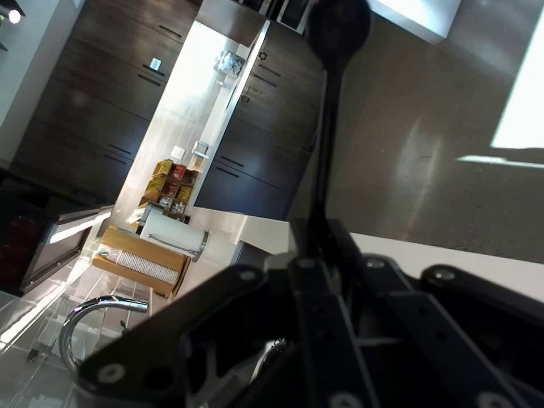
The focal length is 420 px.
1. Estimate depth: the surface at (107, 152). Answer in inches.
~152.6 inches
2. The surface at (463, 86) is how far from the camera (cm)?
~237.6 centimetres
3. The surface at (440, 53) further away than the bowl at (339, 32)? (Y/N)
Y
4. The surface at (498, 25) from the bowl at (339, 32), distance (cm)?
~264.2 centimetres
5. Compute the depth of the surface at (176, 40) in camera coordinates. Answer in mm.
~4147 millimetres
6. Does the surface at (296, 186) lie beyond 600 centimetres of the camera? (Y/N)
N
